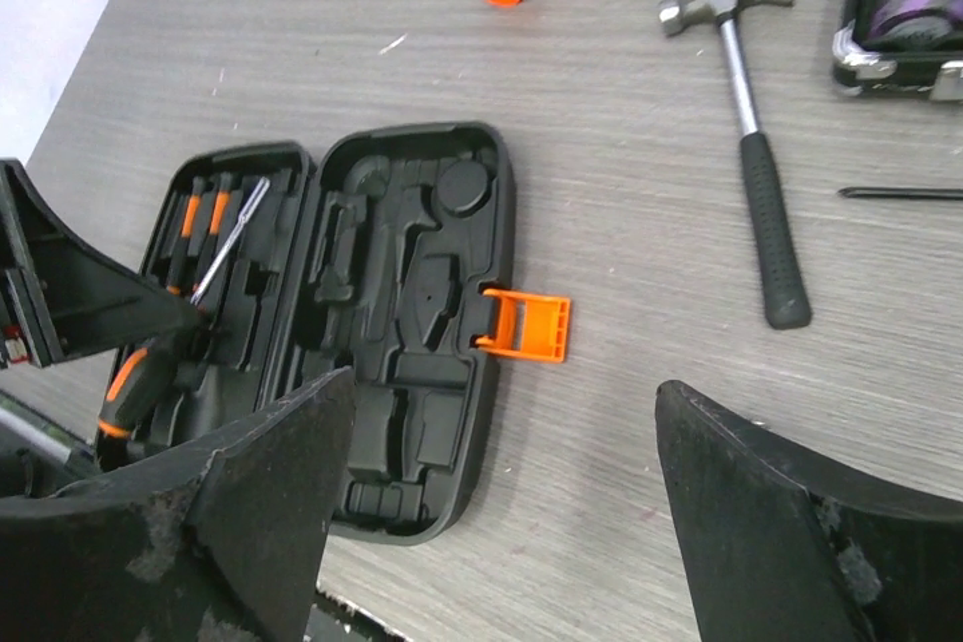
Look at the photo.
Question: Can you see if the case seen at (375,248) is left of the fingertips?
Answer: yes

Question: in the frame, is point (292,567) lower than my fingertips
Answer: Yes.

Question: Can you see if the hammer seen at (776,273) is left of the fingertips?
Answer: no

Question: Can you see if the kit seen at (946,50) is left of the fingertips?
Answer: no

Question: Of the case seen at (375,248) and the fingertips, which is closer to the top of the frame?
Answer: The case seen at (375,248) is nearer the top of the frame than the fingertips.

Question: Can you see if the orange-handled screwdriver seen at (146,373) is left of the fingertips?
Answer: yes

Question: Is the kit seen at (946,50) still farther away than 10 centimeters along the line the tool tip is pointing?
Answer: yes

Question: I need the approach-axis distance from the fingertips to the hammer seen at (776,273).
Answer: Still 12 centimeters.

